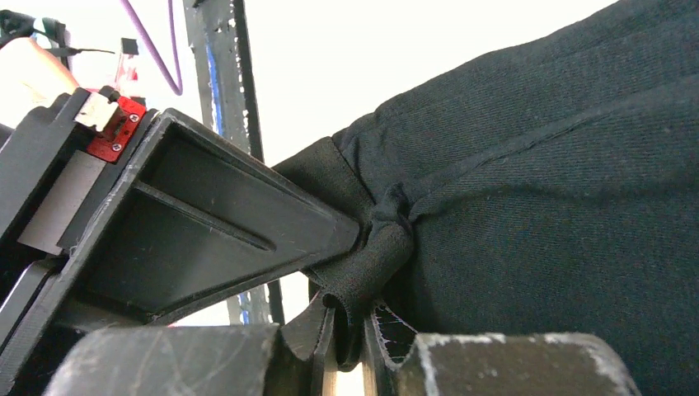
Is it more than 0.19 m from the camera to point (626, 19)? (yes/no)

No.

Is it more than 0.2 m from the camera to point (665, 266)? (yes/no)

No.

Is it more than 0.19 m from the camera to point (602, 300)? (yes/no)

No.

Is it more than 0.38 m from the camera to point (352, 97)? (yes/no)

No.

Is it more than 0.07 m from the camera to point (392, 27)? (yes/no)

Yes.

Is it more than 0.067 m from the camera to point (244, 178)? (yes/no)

Yes.

